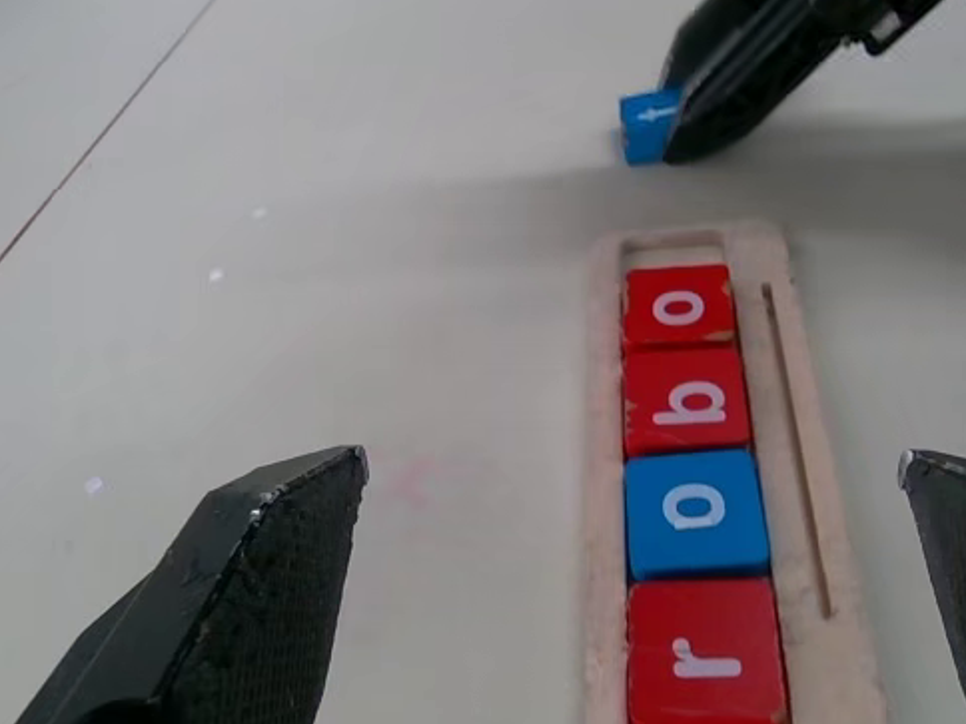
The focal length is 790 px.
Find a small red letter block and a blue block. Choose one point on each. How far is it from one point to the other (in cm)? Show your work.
Small red letter block: pixel (675, 304), depth ≈ 21.8 cm
Blue block: pixel (693, 503), depth ≈ 18.0 cm
Offset across the image ≈ 5.2 cm
Depth offset = 21.8 - 18.0 = 3.8 cm
Straight-line distance = √(offset across the image² + depth offset²) = √(5.2² + 3.8²) = 6.4 cm
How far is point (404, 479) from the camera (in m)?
0.20
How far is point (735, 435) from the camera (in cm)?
19.1
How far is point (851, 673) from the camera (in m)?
0.16
